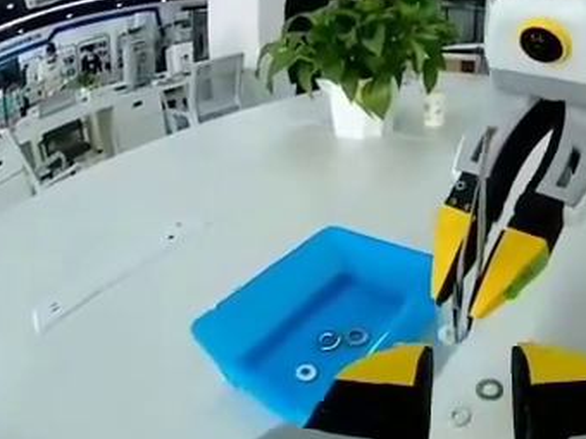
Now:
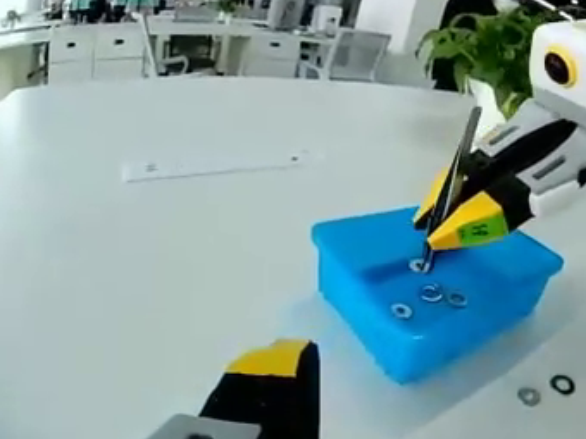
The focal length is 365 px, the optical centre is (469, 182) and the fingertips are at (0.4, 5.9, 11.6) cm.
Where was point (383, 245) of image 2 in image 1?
[275, 306]
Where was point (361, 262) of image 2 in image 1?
[254, 336]
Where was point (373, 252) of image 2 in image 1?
[266, 319]
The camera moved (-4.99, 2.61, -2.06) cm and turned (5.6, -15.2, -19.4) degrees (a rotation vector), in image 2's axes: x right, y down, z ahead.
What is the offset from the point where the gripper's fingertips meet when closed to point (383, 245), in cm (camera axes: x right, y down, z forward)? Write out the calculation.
Match in image 1: (275, 306)
Lens distortion: too large to triangulate
Estimated depth ≈ 29.6 cm
Right of the camera ≈ -7.2 cm
Down from the camera ≈ 5.2 cm
Offset = (right, down, depth) - fingertips = (-7.2, 5.2, 29.6) - (0.4, 5.9, 11.6) = (-7.6, -0.7, 18.0) cm
Between the fingers? no
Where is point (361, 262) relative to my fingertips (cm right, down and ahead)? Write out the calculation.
Match in image 1: (254, 336)
Lens distortion: too large to triangulate
Estimated depth ≈ 28.2 cm
Right of the camera ≈ -8.8 cm
Down from the camera ≈ 6.5 cm
Offset = (right, down, depth) - fingertips = (-8.8, 6.5, 28.2) - (0.4, 5.9, 11.6) = (-9.2, 0.6, 16.6) cm
Between the fingers? no
